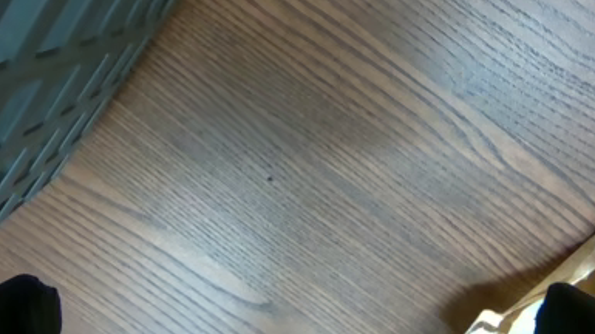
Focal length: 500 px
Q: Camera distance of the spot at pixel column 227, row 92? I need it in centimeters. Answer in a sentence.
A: The estimated depth of the spot at pixel column 227, row 92 from the camera is 27.5 centimeters.
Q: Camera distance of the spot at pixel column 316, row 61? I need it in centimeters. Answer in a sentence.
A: The estimated depth of the spot at pixel column 316, row 61 from the camera is 26.3 centimeters.
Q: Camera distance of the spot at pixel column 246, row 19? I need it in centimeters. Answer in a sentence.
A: The estimated depth of the spot at pixel column 246, row 19 from the camera is 26.1 centimeters.
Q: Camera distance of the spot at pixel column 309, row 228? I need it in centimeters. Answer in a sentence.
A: The estimated depth of the spot at pixel column 309, row 228 from the camera is 29.4 centimeters.
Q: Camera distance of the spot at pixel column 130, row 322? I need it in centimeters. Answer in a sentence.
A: The estimated depth of the spot at pixel column 130, row 322 from the camera is 33.3 centimeters.
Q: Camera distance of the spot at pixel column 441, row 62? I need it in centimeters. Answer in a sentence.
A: The estimated depth of the spot at pixel column 441, row 62 from the camera is 25.4 centimeters.
